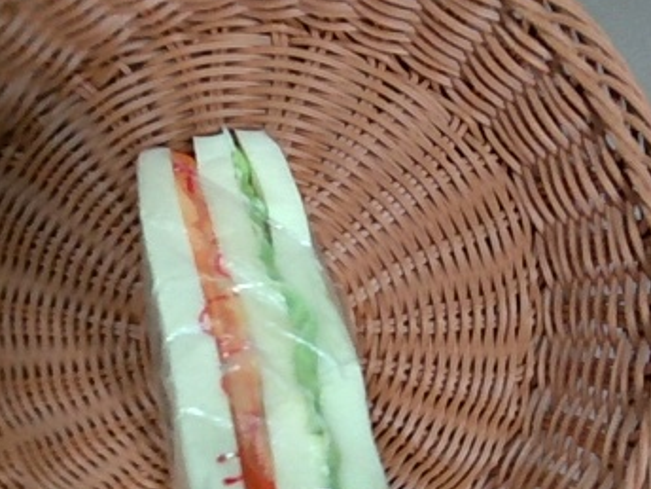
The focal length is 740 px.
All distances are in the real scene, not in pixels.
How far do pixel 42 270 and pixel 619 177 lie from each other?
19.9cm

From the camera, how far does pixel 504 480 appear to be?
276 mm

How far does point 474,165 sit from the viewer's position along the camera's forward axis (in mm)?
265

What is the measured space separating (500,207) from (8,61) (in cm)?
17.6

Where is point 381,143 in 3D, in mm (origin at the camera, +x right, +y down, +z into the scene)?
(20, -36, 264)

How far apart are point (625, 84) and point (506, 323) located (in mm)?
93

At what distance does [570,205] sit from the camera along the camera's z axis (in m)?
0.25

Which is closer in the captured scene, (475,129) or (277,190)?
(277,190)

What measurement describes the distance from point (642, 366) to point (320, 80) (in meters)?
0.14

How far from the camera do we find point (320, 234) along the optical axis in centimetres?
26.4

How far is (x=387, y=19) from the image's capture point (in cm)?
24.8

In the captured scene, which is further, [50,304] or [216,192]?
[50,304]

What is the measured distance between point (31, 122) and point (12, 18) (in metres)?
0.04

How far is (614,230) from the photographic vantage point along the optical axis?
0.24 m

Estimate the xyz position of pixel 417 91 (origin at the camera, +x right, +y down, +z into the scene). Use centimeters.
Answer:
(3.2, -5.3, 26.2)

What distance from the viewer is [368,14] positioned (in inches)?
9.75

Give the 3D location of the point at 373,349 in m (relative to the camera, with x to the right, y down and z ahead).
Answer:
(0.018, 0.039, 0.269)

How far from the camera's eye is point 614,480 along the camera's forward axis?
24.4cm

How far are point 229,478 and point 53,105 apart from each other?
6.24 inches

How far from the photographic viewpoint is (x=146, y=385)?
0.859 ft

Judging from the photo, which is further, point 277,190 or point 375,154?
point 375,154
